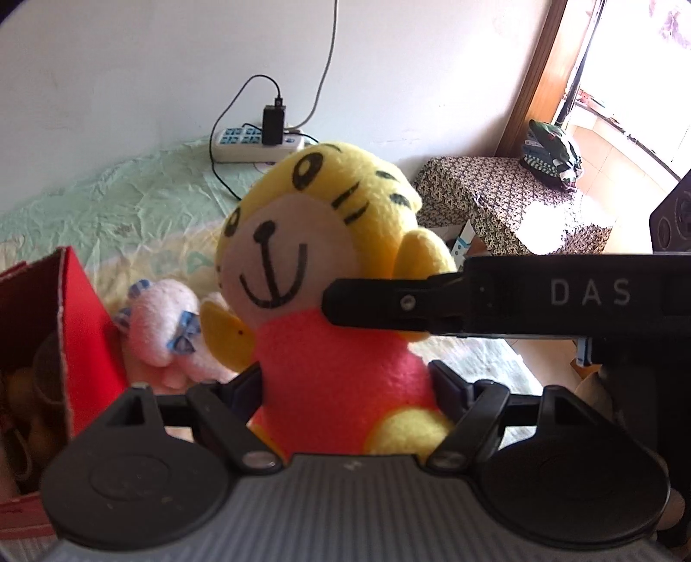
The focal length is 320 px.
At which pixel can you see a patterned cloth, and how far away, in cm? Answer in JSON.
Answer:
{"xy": [510, 203], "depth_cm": 85.7}

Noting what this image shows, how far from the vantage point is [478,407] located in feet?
0.270

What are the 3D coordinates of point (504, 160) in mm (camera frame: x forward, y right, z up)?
(1089, 576, 492)

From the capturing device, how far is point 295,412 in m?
0.110

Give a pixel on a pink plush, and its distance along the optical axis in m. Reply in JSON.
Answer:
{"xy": [164, 329], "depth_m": 0.232}

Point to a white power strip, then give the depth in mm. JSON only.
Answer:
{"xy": [259, 145], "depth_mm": 503}

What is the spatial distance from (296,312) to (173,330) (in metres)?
0.170

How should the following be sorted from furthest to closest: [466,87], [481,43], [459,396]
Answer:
[466,87] → [481,43] → [459,396]

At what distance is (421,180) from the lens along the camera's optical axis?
3.191 feet

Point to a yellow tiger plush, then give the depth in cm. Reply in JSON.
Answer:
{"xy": [320, 242], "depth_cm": 12.9}

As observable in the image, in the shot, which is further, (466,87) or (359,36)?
(466,87)

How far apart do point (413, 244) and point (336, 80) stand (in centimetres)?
69.0

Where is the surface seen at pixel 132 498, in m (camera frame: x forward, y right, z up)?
(0.040, -0.043, -0.040)

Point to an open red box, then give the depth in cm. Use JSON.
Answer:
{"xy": [82, 329], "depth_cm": 17.0}

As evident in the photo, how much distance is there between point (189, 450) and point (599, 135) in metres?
2.569

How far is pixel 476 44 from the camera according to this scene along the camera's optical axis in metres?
0.718

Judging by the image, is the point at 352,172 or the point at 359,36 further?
the point at 359,36

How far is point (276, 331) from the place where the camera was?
129 mm

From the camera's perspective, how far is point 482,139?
1083 millimetres

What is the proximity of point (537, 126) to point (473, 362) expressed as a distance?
112.7 cm

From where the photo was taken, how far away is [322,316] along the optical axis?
126mm

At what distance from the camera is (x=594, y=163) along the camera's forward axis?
1.719 meters
